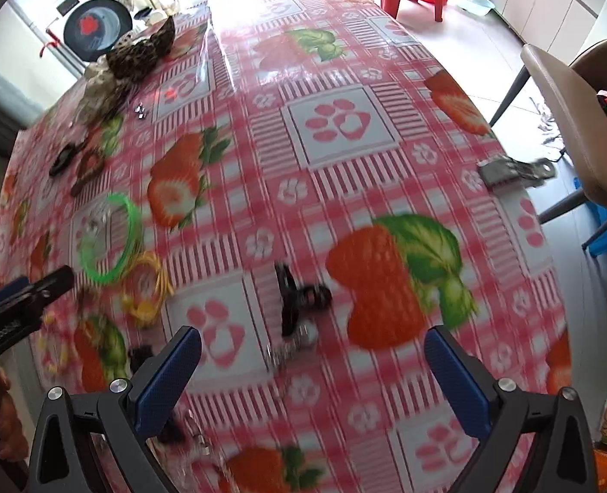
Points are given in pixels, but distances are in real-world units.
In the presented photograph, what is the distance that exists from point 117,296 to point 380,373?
0.682 ft

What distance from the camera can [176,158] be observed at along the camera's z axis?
0.659 feet

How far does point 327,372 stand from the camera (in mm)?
144

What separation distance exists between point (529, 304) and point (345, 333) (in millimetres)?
136

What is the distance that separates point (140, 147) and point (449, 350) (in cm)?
29.0

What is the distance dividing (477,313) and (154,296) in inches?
8.81

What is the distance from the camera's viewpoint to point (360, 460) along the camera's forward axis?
0.127 meters

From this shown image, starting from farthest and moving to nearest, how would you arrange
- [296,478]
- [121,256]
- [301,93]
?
1. [301,93]
2. [121,256]
3. [296,478]

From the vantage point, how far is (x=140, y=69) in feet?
0.785

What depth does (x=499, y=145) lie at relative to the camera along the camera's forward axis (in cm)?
16.6

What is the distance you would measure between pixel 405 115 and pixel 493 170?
0.266ft

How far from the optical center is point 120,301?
176mm

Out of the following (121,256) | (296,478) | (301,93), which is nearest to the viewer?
(296,478)

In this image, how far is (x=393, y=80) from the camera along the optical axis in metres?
0.192

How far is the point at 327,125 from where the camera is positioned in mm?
185

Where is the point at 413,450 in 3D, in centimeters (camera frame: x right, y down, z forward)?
(7.0, 13.2, 12.3)

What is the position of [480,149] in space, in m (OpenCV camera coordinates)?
(0.140, -0.078, 0.167)

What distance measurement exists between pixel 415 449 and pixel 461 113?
26.0cm

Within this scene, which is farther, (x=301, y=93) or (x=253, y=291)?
(x=301, y=93)

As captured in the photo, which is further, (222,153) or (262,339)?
(222,153)

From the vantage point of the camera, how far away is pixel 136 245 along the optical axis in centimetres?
18.2

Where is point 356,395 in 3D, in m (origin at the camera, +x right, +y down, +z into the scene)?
(0.031, 0.089, 0.139)
